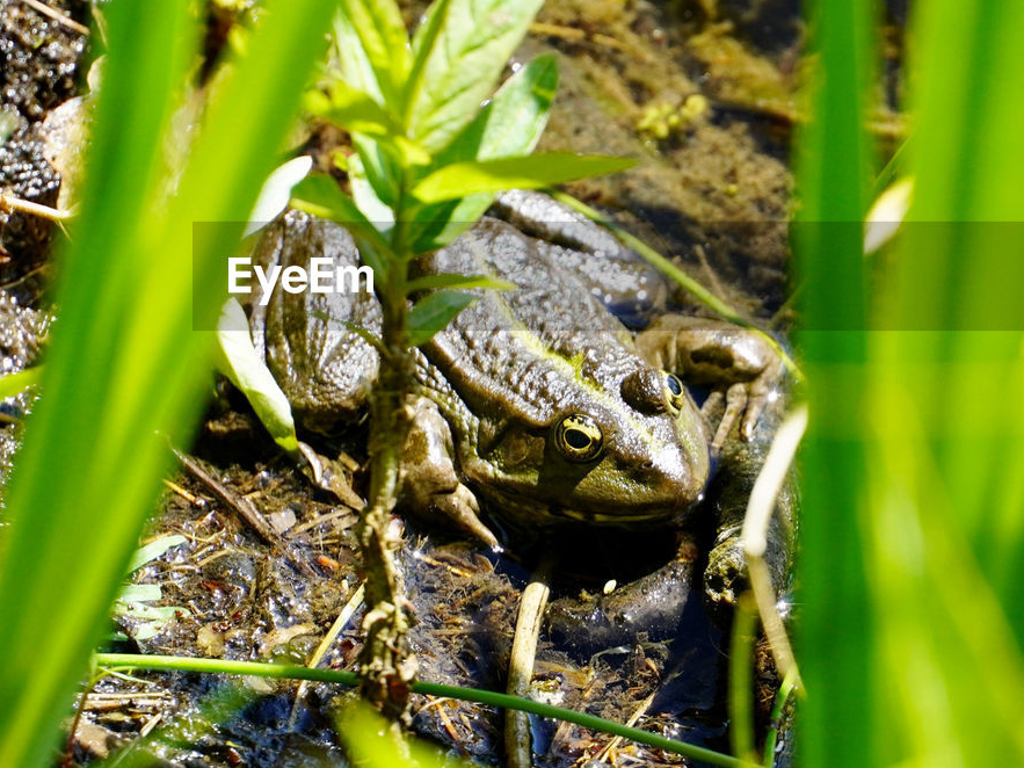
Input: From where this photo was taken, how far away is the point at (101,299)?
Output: Maybe 5.3 in.
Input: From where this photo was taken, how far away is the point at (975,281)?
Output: Maybe 5.3 in.
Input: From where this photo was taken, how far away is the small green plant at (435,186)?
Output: Maybe 7.7 in.
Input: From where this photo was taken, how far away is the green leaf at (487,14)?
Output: Maybe 7.7 in.
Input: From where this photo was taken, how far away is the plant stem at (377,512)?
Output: Maybe 8.2 in.
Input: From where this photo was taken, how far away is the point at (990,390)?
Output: Maybe 5.3 in.
